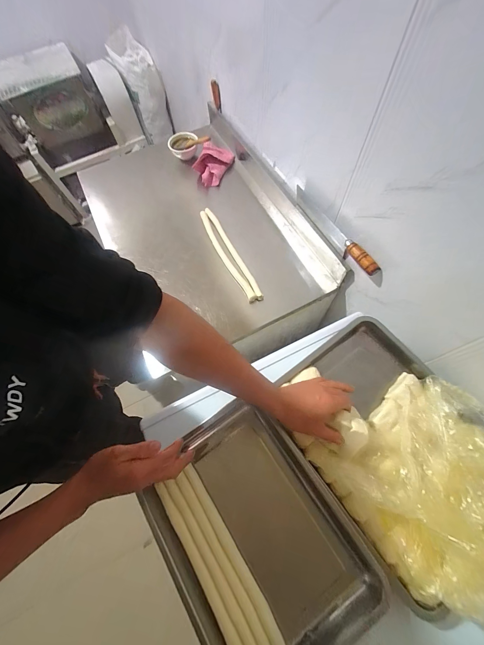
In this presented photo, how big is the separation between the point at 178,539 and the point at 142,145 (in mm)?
2063

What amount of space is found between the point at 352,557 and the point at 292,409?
11.16 inches

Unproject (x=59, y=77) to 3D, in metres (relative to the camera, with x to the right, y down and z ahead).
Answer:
(-0.945, -1.271, 1.346)

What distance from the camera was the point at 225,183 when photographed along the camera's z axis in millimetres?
967

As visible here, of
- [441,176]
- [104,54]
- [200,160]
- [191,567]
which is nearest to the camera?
[441,176]

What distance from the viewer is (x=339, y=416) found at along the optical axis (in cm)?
45.7

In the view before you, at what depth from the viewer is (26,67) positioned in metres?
1.30

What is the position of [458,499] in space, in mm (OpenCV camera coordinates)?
(345, 281, 414)

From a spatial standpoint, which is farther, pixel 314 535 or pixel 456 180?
pixel 314 535

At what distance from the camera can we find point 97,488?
14.69 inches

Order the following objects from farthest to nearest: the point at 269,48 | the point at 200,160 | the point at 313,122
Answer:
1. the point at 200,160
2. the point at 313,122
3. the point at 269,48

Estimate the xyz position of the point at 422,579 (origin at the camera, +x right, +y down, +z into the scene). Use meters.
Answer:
(0.265, 0.378, 0.382)

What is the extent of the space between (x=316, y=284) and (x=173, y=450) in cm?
61.7

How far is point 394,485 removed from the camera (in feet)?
1.44

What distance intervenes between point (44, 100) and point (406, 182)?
187.5 centimetres

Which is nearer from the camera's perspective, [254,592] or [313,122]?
[254,592]

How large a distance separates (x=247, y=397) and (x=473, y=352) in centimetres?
42.5

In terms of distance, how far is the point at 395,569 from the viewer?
0.42 meters

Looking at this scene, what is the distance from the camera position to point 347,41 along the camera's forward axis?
1.820 ft

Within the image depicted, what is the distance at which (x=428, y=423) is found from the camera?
46.9 cm

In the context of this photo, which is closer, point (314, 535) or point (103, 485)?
point (103, 485)

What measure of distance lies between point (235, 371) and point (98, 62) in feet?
6.53

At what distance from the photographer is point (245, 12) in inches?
27.44
